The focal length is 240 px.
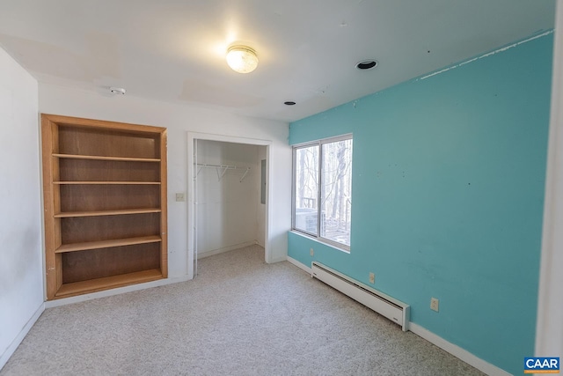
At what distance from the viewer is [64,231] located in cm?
287

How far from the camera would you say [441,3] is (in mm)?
1308

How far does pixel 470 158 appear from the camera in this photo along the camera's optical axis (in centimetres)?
189

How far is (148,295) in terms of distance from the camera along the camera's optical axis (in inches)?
114

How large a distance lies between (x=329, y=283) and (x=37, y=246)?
318 centimetres

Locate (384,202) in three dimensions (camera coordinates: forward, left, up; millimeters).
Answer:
(2525, -1069, -155)

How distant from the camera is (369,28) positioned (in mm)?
1523

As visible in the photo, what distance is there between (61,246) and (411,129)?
3933mm

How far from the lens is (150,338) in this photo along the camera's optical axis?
2.14m

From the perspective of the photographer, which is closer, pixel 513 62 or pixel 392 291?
pixel 513 62

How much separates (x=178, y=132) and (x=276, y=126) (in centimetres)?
150

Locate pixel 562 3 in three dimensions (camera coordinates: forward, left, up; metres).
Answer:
(0.39, -0.45, 0.29)

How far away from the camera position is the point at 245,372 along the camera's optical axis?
70.6 inches

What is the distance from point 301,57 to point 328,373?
93.6 inches

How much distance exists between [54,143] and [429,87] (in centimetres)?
380

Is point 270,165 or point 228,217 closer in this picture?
point 270,165

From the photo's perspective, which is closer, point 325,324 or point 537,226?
point 537,226

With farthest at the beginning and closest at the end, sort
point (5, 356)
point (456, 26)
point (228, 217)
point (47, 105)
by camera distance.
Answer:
point (228, 217)
point (47, 105)
point (5, 356)
point (456, 26)

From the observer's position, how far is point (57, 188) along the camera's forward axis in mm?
2748

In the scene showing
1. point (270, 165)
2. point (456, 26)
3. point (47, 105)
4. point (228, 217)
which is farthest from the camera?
point (228, 217)

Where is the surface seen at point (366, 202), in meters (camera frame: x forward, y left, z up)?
(2.72, -0.95, -0.17)

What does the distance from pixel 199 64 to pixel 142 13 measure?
0.62 m

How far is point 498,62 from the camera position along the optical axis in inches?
67.9
